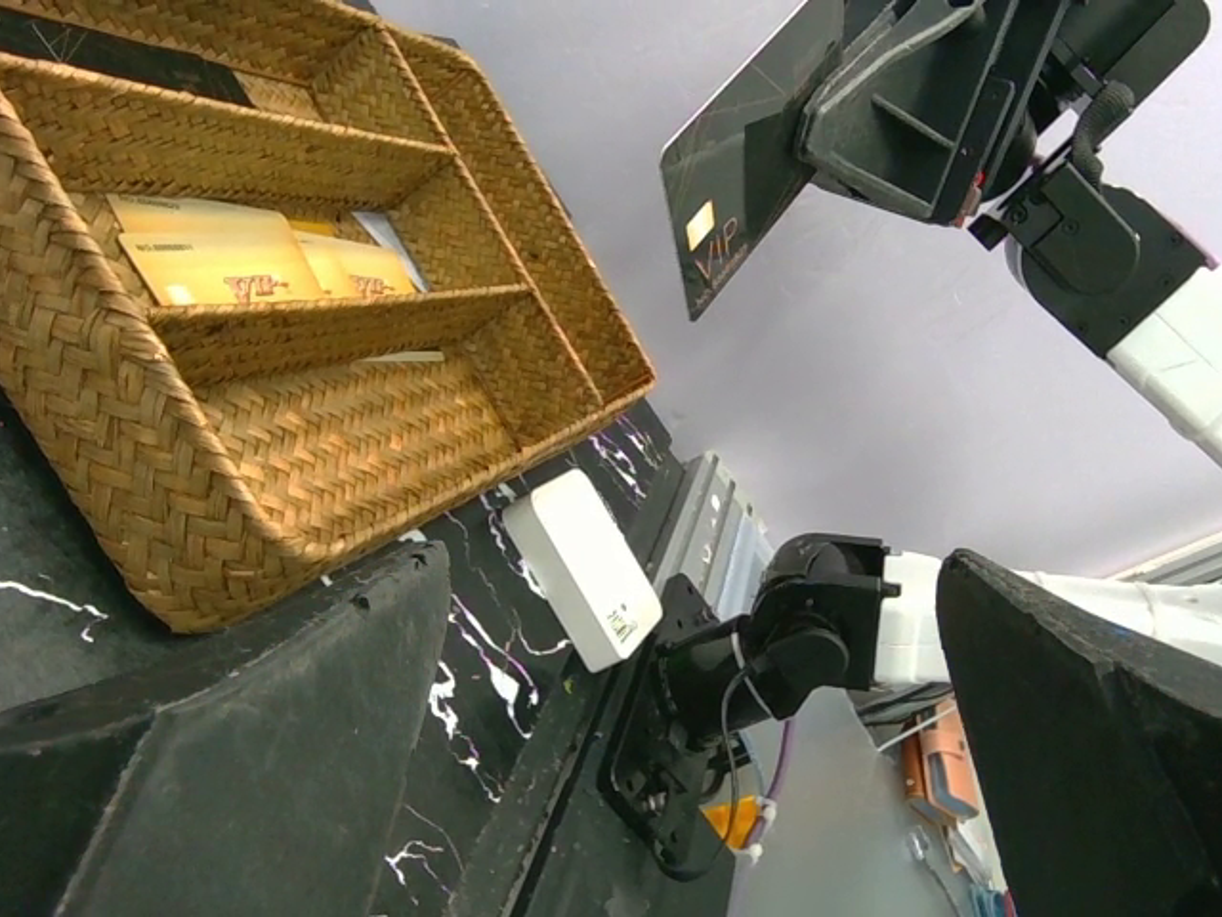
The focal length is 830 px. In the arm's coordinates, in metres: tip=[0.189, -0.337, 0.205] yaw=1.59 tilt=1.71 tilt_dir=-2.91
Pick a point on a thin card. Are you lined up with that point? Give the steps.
Thin card: pixel (737, 176)
Going straight down, the gripper lands at: (76, 876)
Error right in the picture ≈ -0.026 m (measured parallel to the ground, though from here the point appears right of the landing spot)
Error up in the picture ≈ 0.103 m
Picture right, in the arm's axes = (cos(yaw), sin(yaw)) = (cos(1.59), sin(1.59)) = (-0.019, 1.000)
Picture up, in the arm's axes = (-sin(yaw), cos(yaw)) = (-1.000, -0.019)
Move = error right * picture right + error up * picture up = -0.026 * (-0.019, 1.000) + 0.103 * (-1.000, -0.019) = (-0.103, -0.028) m
Target = tip + move = (0.189, -0.337) + (-0.103, -0.028) = (0.086, -0.365) m
Distance to move = sqrt((-0.103)^2 + (-0.028)^2) = 0.107 m
Lined up (within 0.02 m)? 0.107 >= 0.02, so no
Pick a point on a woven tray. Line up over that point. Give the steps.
Woven tray: pixel (220, 497)
Going straight down, the gripper lands at: (76, 876)
Error right in the picture ≈ -0.042 m (measured parallel to the ground, though from here the point appears right of the landing spot)
Error up in the picture ≈ 0.077 m
Picture right, in the arm's axes = (cos(yaw), sin(yaw)) = (cos(1.59), sin(1.59)) = (-0.019, 1.000)
Picture up, in the arm's axes = (-sin(yaw), cos(yaw)) = (-1.000, -0.019)
Move = error right * picture right + error up * picture up = -0.042 * (-0.019, 1.000) + 0.077 * (-1.000, -0.019) = (-0.076, -0.043) m
Target = tip + move = (0.189, -0.337) + (-0.076, -0.043) = (0.113, -0.380) m
Distance to move = sqrt((-0.076)^2 + (-0.043)^2) = 0.087 m
Already lined up (within 0.02 m)? 0.087 >= 0.02, so no
